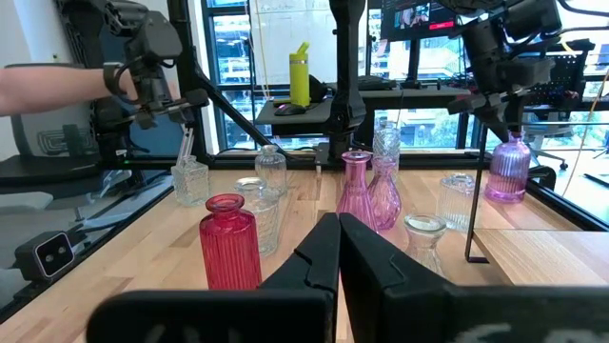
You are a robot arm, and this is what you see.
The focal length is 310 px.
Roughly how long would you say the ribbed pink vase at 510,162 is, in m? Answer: 0.13 m
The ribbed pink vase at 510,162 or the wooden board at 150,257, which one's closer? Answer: the wooden board
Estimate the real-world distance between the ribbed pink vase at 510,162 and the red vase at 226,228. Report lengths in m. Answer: 0.51 m
